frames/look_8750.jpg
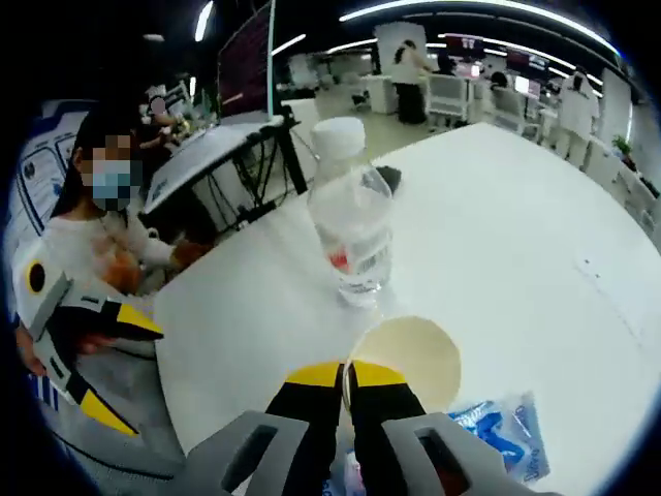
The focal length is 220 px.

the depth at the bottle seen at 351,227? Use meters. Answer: 0.14 m
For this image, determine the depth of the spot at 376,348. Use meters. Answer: 0.11 m
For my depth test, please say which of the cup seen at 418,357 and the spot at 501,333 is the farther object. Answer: the spot at 501,333
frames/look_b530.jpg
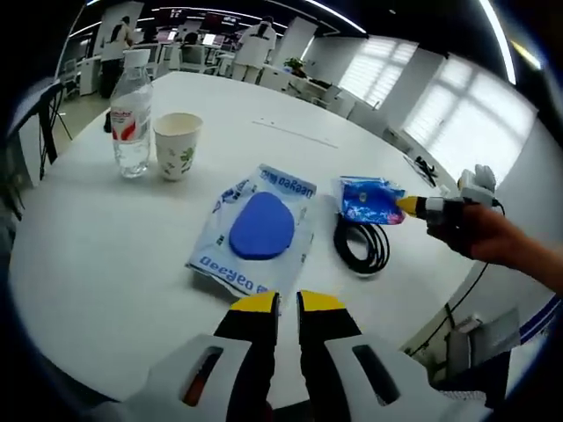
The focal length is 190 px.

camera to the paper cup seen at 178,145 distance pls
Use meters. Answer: 0.19 m
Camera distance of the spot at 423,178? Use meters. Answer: 1.15 m
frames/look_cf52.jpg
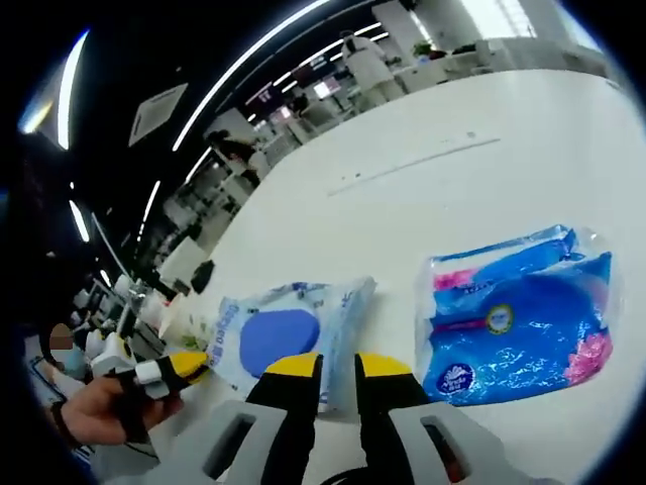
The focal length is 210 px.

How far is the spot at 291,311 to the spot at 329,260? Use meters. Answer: 0.07 m
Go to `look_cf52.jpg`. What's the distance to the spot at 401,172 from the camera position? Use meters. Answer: 0.28 m
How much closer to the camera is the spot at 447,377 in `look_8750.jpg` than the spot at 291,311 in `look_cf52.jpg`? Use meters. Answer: 0.10 m
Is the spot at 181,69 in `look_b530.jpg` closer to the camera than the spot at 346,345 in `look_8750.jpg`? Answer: no
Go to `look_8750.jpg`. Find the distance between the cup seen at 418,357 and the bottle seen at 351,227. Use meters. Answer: 0.09 m
